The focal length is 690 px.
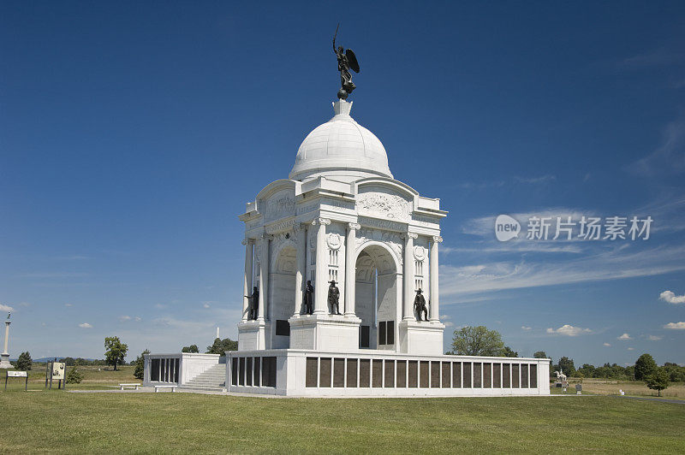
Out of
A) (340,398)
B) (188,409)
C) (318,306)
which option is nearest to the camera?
(188,409)

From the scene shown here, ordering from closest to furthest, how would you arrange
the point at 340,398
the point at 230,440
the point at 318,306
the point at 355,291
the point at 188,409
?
the point at 230,440 < the point at 188,409 < the point at 340,398 < the point at 318,306 < the point at 355,291

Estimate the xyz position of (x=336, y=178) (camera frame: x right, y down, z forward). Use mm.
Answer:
(-420, -3719, 52125)

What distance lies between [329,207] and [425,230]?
8870 millimetres

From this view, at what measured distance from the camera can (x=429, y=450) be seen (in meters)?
20.8

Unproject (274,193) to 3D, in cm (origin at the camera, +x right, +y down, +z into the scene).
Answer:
(-523, -260, 5297)

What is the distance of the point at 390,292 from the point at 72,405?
27.3 meters

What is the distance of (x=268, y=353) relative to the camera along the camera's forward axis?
132ft

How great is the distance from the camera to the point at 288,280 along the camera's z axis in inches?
2122

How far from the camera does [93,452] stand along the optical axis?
1867 cm

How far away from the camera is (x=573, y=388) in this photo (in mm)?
70250

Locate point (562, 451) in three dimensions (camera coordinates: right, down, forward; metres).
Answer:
(6.94, 7.04, 21.70)

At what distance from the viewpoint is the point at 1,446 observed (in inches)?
757

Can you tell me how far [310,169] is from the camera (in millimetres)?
53688

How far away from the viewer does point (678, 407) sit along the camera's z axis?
4459 cm

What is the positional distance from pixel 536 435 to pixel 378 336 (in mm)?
27781

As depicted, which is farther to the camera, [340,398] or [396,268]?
[396,268]

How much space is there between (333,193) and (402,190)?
6.25 meters

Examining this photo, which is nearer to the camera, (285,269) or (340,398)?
(340,398)

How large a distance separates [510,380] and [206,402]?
23.6 m

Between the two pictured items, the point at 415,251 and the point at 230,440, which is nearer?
the point at 230,440

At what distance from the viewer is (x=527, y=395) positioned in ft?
154

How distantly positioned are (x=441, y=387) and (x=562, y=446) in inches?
862
